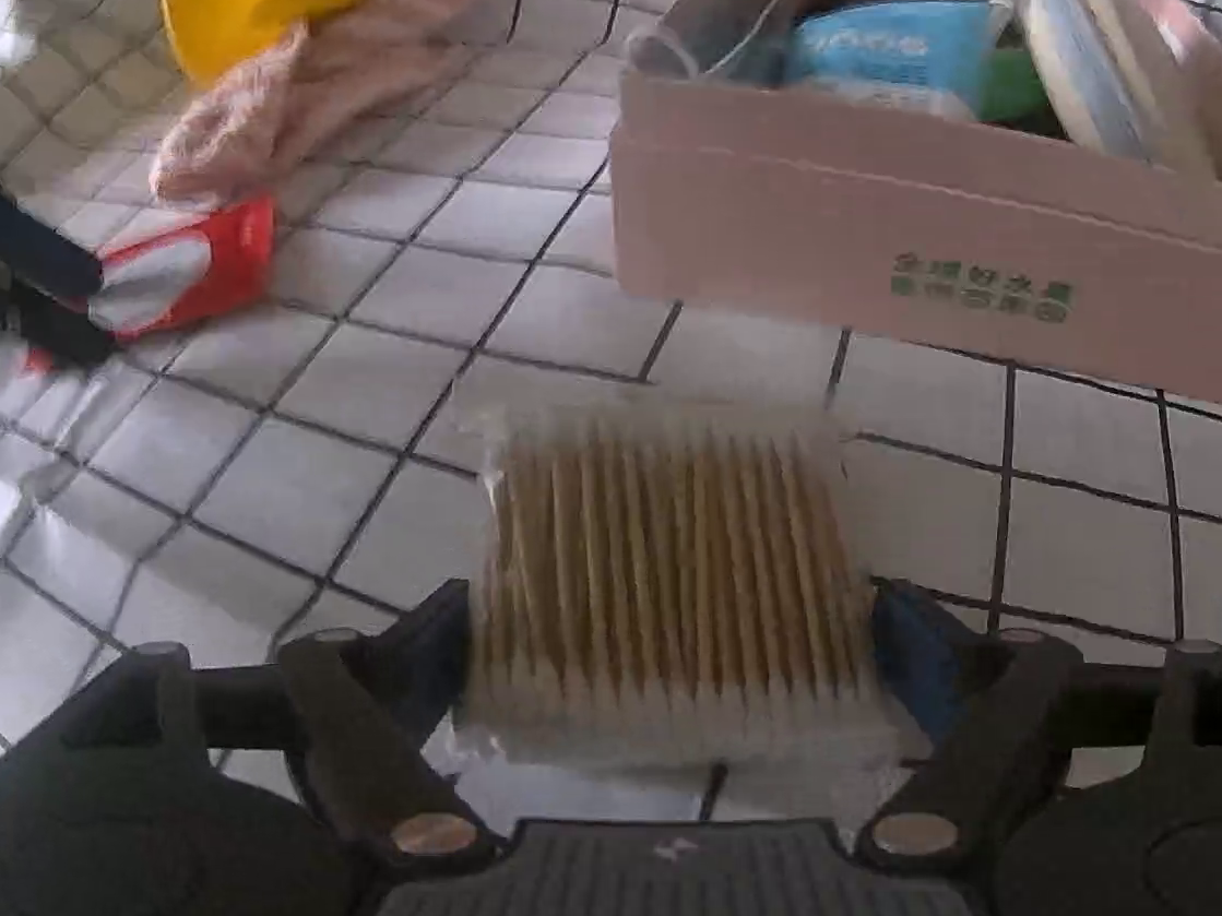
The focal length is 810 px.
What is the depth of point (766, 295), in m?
0.22
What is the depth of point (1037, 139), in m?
0.17
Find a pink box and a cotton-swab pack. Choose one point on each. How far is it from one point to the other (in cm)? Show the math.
Pink box: pixel (971, 258), depth ~ 19.8 cm
Cotton-swab pack: pixel (671, 596), depth ~ 12.4 cm
Gap across the image ~ 10.4 cm
Depth gap = 19.8 - 12.4 = 7.4 cm
Total distance = sqrt(gap across the image**2 + depth gap**2) = sqrt(10.4**2 + 7.4**2) = 12.8 cm
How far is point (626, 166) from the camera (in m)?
0.20
